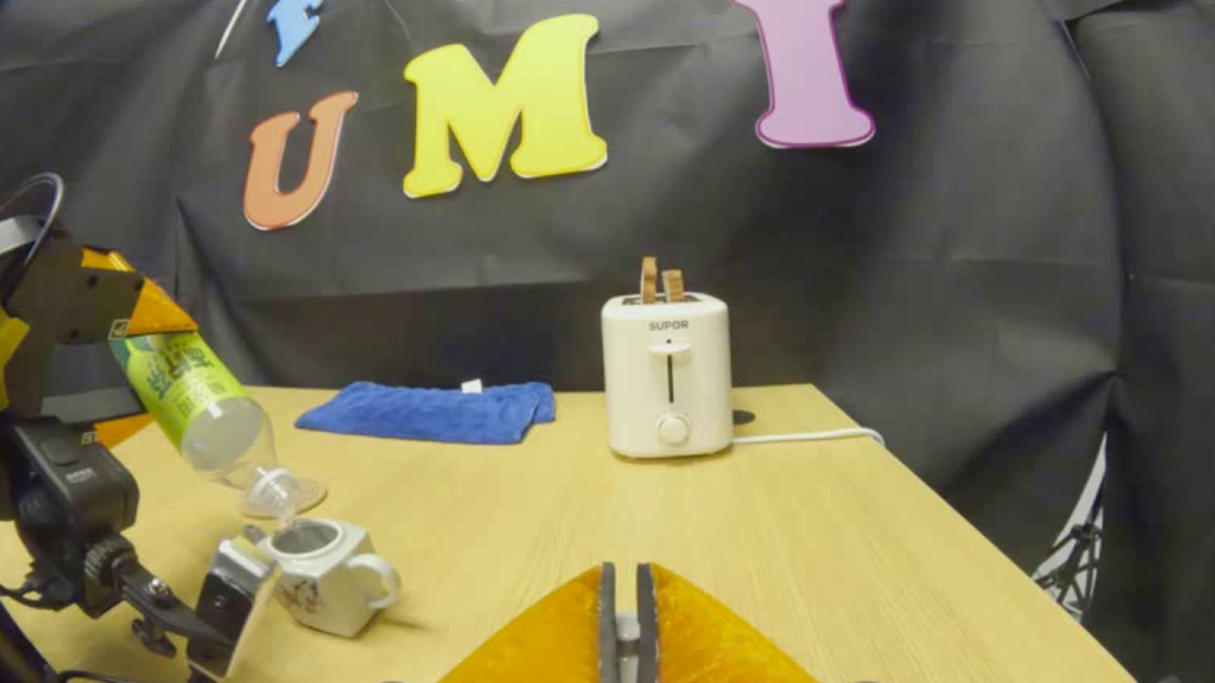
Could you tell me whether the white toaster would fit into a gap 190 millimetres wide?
Yes.

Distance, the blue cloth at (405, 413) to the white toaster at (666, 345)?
387 millimetres.

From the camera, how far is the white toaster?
487 millimetres.

